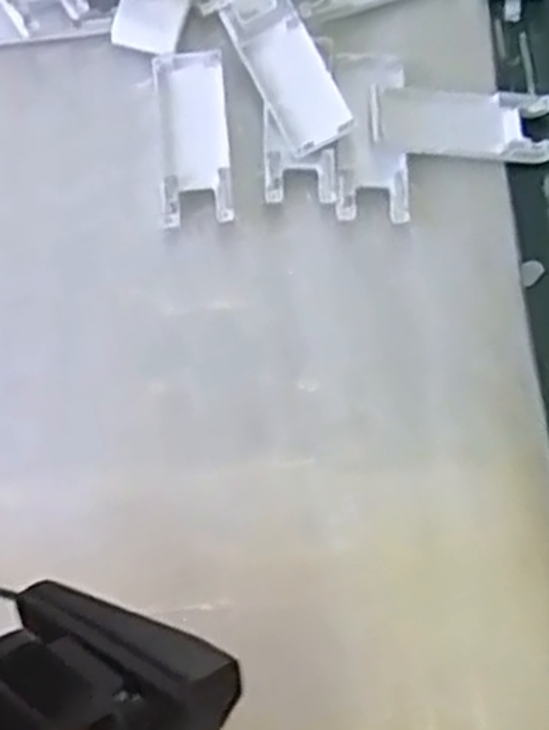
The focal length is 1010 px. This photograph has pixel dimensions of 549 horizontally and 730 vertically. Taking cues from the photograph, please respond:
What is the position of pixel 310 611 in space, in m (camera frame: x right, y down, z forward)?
(0.017, 0.119, 0.492)

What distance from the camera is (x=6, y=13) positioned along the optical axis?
0.580 metres

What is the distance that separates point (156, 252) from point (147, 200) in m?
0.030

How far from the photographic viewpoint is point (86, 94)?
57.6cm

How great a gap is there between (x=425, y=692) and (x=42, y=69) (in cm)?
39.7

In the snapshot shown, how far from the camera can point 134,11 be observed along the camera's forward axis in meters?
0.579

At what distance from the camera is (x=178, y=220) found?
1.800 ft

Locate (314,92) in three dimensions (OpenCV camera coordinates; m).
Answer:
(0.022, -0.154, 0.574)

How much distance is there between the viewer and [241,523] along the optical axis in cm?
50.0

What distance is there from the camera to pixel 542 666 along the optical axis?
1.591 feet

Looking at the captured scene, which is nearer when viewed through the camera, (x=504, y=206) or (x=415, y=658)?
(x=415, y=658)

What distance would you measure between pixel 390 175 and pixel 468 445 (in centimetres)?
15.9

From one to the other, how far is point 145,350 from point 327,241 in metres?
0.116

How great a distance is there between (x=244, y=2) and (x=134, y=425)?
0.256 m

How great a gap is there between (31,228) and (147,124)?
0.089 meters

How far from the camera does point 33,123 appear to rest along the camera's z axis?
1.859 feet

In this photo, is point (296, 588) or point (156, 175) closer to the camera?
point (296, 588)

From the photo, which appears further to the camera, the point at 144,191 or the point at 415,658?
the point at 144,191

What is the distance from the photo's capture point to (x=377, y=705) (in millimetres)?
480

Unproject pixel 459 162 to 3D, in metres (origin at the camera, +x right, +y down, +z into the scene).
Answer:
(0.104, -0.114, 0.577)

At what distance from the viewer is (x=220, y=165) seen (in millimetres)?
560
